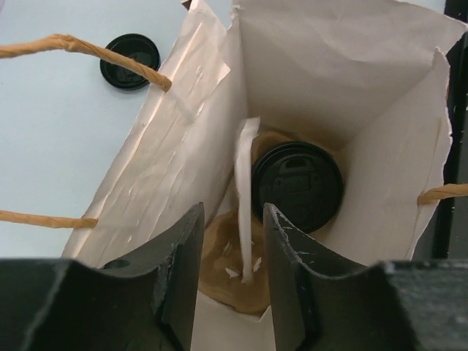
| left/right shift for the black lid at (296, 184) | right by 56 millimeters |
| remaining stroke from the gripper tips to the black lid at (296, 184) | 77 millimeters |
